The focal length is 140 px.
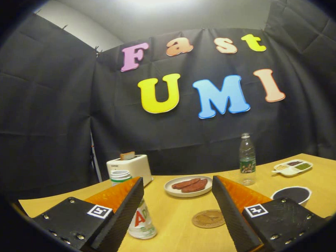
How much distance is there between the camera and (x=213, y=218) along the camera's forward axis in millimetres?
221

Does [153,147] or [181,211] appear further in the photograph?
[153,147]

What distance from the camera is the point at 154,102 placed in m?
0.853

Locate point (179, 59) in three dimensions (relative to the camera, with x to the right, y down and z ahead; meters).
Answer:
(0.069, -0.538, 0.864)

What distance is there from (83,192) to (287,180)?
814 mm

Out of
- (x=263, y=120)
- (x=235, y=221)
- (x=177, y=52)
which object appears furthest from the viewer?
(x=177, y=52)

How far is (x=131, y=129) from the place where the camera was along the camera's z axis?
2.823 ft

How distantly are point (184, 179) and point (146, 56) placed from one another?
0.991 metres

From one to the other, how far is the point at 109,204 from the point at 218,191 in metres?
0.102

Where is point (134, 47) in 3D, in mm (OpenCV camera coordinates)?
(-311, -767, 974)

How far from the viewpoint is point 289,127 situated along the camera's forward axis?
609 millimetres

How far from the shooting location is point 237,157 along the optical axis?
0.686 m

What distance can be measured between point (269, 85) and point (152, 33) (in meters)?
1.493

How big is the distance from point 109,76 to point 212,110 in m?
0.847

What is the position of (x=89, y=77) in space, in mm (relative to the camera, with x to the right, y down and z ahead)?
(-663, -450, 938)

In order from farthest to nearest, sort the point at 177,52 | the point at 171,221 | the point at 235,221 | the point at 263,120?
the point at 177,52 → the point at 263,120 → the point at 171,221 → the point at 235,221

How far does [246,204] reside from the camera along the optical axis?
7.4 cm

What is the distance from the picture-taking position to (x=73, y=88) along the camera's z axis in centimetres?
79.0

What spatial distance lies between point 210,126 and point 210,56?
0.578m

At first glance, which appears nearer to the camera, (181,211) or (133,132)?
(181,211)

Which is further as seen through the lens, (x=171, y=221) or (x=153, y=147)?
(x=153, y=147)

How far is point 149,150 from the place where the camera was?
0.819 m

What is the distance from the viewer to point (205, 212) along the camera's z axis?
25.7 centimetres
